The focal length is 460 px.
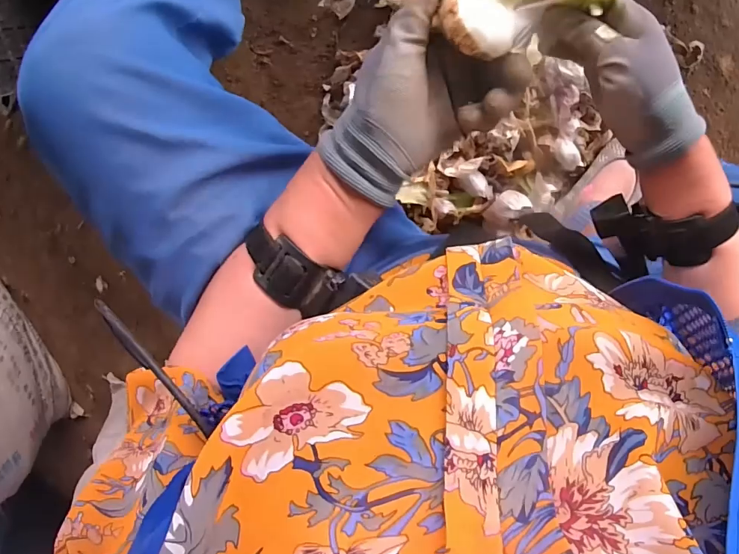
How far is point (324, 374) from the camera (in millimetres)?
182

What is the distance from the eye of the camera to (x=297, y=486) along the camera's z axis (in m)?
0.16

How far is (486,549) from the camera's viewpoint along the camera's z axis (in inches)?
5.37

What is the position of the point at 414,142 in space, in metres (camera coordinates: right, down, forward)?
(0.026, -0.084, 0.280)

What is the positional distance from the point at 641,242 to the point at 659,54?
142 mm

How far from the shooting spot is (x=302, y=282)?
30.0 cm

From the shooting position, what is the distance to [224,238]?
0.32 metres

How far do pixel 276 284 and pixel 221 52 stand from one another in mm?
293

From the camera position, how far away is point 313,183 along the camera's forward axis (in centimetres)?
28.9

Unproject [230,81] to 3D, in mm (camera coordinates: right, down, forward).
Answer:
(-220, -267, 607)

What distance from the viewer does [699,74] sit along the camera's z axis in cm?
48.9

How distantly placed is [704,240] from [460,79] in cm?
20.2

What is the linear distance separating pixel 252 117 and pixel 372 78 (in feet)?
0.42

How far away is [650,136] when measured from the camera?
0.779 ft

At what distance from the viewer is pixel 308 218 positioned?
29.1 cm

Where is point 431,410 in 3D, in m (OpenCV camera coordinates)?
(0.022, 0.053, 0.177)
